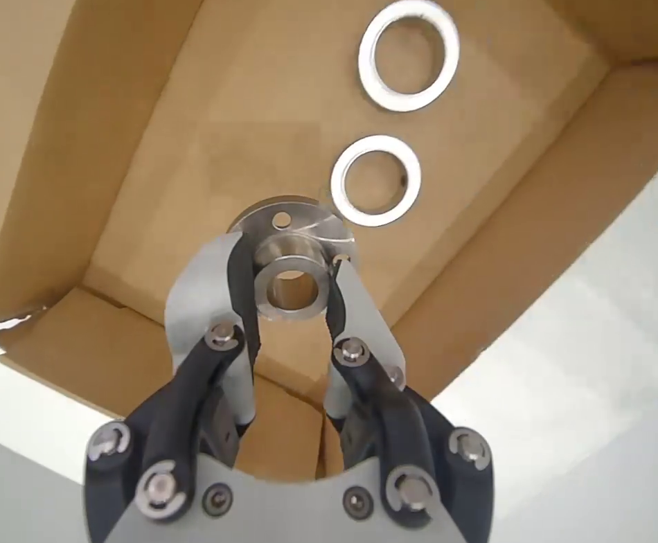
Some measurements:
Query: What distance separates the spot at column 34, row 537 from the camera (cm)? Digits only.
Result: 36.9
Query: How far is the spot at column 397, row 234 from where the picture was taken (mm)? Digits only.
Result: 212
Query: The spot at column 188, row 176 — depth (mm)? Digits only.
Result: 189
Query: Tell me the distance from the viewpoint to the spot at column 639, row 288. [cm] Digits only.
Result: 24.3
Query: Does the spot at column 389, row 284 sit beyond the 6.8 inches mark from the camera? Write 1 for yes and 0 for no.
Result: 1
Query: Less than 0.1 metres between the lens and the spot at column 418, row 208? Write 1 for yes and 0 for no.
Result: 0
